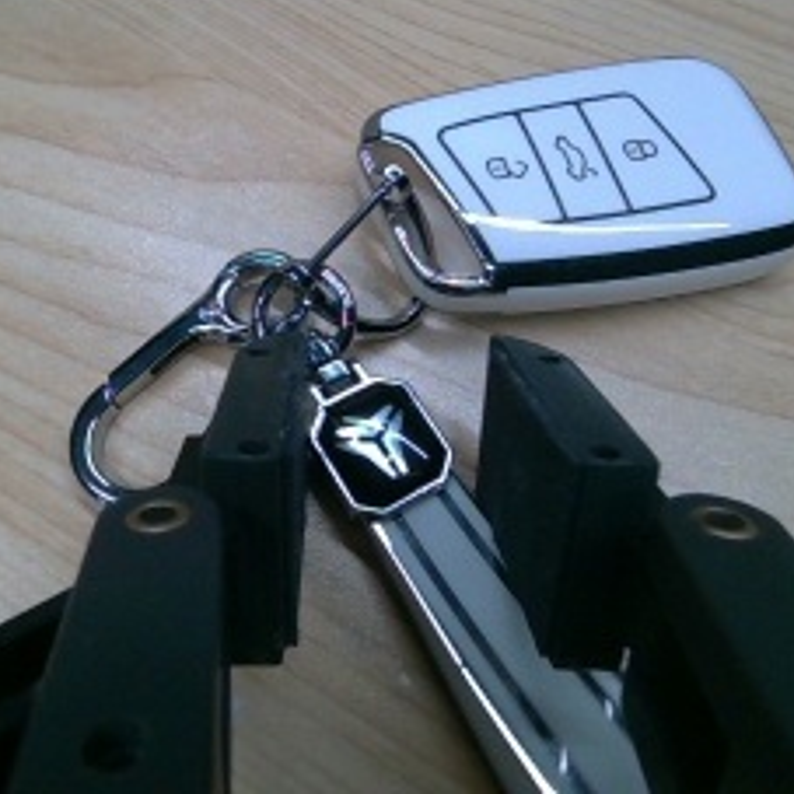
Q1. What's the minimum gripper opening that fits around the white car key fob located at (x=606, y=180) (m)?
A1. Maybe 0.039 meters.

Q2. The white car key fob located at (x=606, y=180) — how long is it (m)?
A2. Roughly 0.063 meters at its longest.

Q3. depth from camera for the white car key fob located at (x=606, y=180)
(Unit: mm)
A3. It's roughly 115 millimeters from the lens.

